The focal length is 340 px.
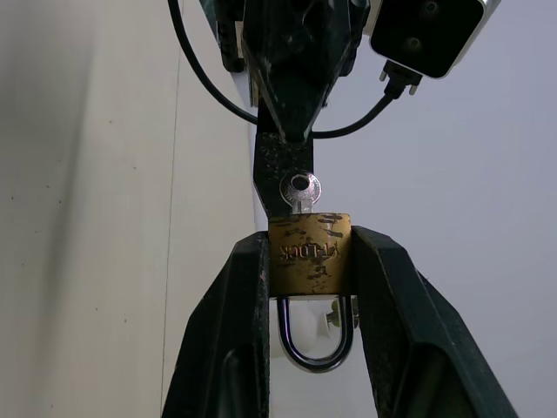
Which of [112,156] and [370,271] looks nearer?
[370,271]

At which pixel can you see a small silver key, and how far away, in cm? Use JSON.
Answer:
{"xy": [300, 192], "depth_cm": 11.5}

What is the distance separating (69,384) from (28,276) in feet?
0.24

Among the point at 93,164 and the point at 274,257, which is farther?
the point at 93,164

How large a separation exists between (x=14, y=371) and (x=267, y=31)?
211mm

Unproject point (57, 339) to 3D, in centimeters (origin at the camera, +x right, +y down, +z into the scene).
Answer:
(-13.5, 8.1, 21.2)

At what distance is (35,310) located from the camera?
19.9cm

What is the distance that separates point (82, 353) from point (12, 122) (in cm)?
15.4

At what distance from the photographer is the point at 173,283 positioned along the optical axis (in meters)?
0.35

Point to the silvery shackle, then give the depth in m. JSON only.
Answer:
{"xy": [315, 365], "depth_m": 0.095}

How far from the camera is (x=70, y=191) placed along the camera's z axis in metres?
0.24

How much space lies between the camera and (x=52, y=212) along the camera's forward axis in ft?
0.73

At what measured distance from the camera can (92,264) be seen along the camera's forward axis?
24.9 centimetres

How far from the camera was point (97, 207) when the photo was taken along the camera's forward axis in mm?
265

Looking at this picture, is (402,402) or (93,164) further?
(93,164)

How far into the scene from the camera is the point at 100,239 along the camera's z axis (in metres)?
0.26

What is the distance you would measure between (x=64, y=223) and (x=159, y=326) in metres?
0.13

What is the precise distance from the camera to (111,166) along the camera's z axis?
29.2cm

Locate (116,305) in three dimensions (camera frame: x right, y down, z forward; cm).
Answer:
(-12.2, 7.4, 26.3)

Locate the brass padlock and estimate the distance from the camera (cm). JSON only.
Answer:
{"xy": [310, 252], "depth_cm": 9.3}
